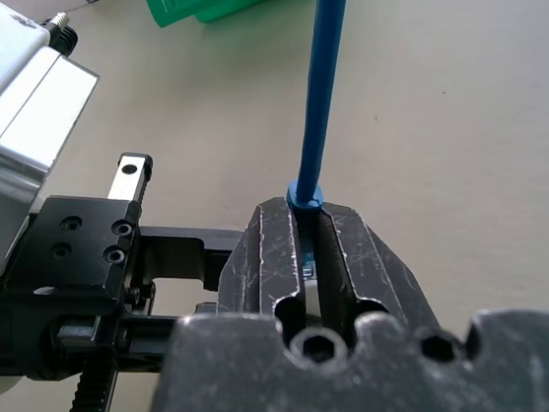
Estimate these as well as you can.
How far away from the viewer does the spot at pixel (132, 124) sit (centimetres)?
approx. 24.4cm
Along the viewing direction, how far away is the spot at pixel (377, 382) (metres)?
approx. 0.044m
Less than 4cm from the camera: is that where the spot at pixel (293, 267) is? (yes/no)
no
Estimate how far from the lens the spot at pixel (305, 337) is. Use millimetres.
approx. 54mm
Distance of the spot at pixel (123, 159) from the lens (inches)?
approx. 5.9in
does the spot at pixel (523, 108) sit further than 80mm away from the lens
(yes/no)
yes
